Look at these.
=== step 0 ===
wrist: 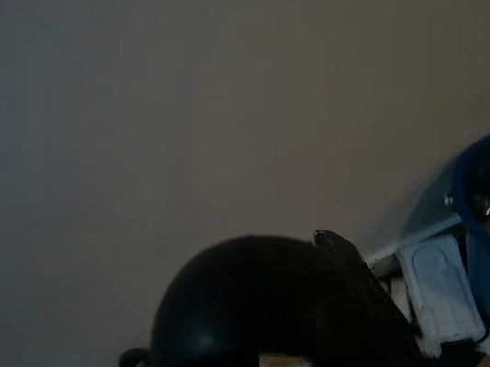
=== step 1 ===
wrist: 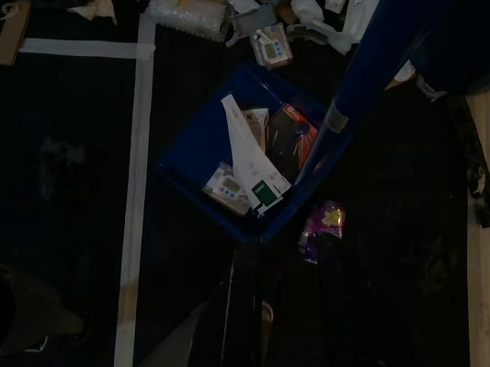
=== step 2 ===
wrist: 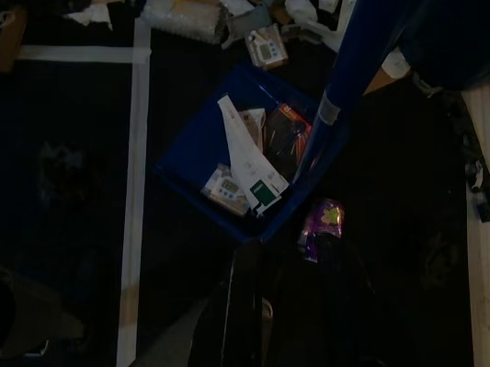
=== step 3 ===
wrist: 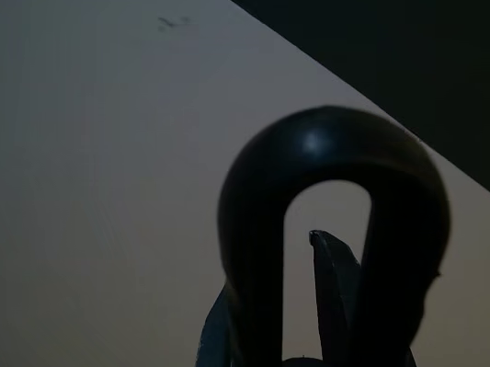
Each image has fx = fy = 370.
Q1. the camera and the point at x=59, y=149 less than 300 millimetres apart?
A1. No.

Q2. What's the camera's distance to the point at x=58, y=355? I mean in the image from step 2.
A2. 593 millimetres.

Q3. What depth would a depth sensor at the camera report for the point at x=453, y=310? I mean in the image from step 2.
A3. 528 millimetres.

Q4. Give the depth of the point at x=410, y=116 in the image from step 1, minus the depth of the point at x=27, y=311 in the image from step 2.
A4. 158 millimetres.

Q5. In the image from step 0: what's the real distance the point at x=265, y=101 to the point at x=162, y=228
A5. 215 millimetres.

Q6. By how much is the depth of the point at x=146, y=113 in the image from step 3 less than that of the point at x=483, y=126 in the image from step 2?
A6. 127 millimetres.

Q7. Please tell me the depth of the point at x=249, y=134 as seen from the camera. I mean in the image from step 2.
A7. 531 millimetres.

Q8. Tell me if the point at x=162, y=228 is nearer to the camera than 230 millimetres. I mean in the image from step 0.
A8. No.

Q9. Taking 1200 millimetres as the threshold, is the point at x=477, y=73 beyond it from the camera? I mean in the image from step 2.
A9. No.

